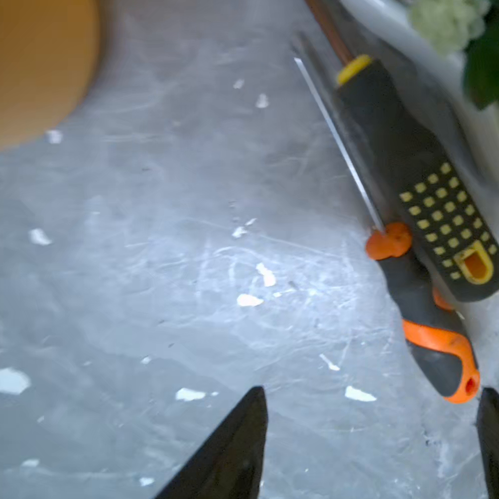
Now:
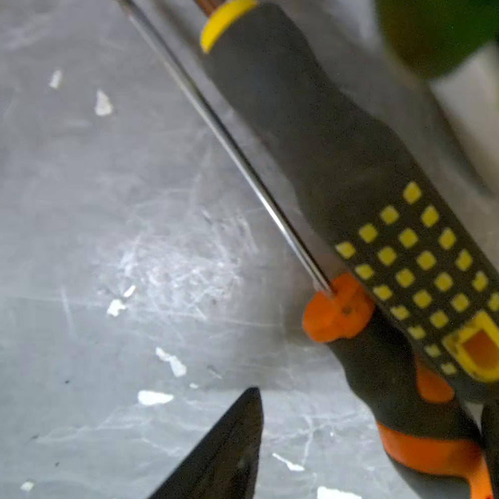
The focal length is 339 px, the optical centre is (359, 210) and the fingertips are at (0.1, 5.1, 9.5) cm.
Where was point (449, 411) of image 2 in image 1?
[451, 315]
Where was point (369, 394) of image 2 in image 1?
[404, 291]
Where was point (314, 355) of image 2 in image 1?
[360, 280]
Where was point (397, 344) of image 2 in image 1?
[421, 269]
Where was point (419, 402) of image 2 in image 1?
[434, 305]
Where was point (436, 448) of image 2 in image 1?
[443, 335]
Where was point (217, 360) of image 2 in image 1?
[296, 277]
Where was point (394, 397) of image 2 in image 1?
[419, 298]
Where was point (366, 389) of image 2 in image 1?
[402, 288]
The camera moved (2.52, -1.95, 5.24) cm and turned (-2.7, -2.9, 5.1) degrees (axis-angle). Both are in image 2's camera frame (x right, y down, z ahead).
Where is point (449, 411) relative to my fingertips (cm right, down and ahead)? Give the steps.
Match in image 1: (451, 315)
Lens distortion: small
With the camera's turn undone = (451, 315) rotated by (2.7, 2.9, -5.1) degrees = (477, 290)
Parallax in y = 290 - 411 = -121 px
Pixels from centre = 290 - 210 = 80 px
Depth = (focal length · move down - pixels from centre · move ahead) / parallax = (339 · (-1.95) - 80 · 5.24) / (-121) = (-661.05 - 419.2) / (-121) = -1080.25 / (-121) = 8.9 cm
Right of the camera ≈ 2.4 cm
Down from the camera ≈ 4.9 cm
Offset = (right, down, depth) - fingertips = (2.4, 4.9, 8.9) - (0.1, 5.1, 9.5) = (2.3, -0.2, -0.6) cm
Would closing now pinch that exact spot? maybe
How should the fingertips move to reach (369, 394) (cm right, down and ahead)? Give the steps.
Match in image 1: (404, 291)
Lens distortion: small
With the camera's turn undone = (404, 291) rotated by (2.7, 2.9, -5.1) degrees = (427, 270)
Parallax in y = 270 - 394 = -124 px
Pixels from centre = 270 - 210 = 60 px
Depth = (focal length · move down - pixels from centre · move ahead) / parallax = (339 · (-1.95) - 60 · 5.24) / (-124) = (-661.05 - 314.4) / (-124) = -975.45 / (-124) = 7.9 cm
Right of the camera ≈ 0.2 cm
Down from the camera ≈ 4.0 cm
Offset = (right, down, depth) - fingertips = (0.2, 4.0, 7.9) - (0.1, 5.1, 9.5) = (0.1, -1.1, -1.6) cm
Would closing now pinch that exact spot? maybe
